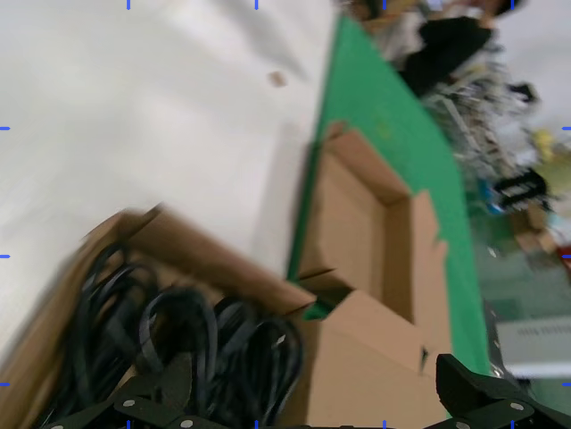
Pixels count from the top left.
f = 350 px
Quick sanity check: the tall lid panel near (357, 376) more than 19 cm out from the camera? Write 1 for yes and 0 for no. 1
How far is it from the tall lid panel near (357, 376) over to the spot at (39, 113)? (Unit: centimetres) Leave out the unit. 36.8
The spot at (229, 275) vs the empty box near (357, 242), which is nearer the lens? spot at (229, 275)
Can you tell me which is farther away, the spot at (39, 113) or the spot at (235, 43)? spot at (235, 43)
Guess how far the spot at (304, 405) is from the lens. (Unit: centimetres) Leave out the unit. 30.0
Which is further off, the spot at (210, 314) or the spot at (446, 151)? spot at (446, 151)
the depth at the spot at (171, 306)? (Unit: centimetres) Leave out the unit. 25.4
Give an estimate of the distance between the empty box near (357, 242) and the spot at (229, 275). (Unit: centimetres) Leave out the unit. 26.6
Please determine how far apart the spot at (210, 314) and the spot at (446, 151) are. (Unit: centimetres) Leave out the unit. 96.9
